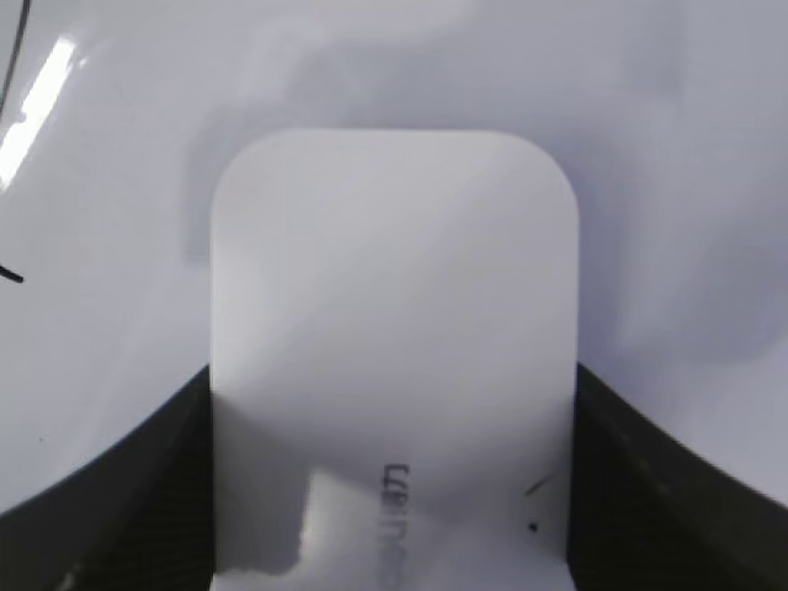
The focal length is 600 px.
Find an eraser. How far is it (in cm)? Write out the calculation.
Position in the image: (395, 344)
Edge pixels: (211, 360), (575, 360)
Span in the image = 575 − 211 = 364 px
True span ≈ 6.1 cm
Depth = focal length × true span ÷ span in the image = 600 × 6.1 ÷ 364 = 10.1 cm
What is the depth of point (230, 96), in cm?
12.4
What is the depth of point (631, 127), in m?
0.126
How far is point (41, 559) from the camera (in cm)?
6.2
